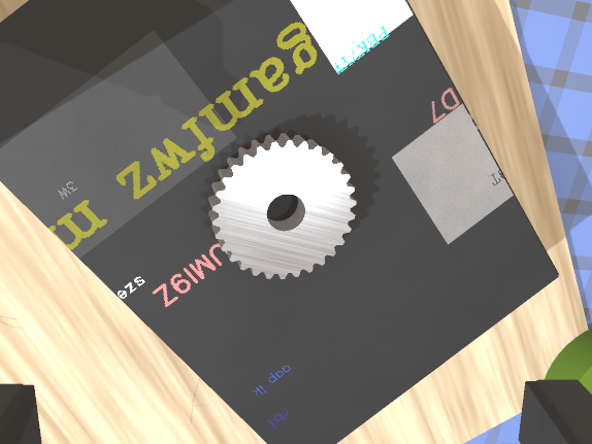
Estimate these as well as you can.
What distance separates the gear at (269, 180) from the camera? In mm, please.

216 millimeters

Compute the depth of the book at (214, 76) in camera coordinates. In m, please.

0.208 meters

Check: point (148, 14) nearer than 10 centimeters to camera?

no

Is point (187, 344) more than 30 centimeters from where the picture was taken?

no

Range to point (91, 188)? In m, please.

0.211 meters

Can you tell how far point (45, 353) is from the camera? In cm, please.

25.7 centimeters

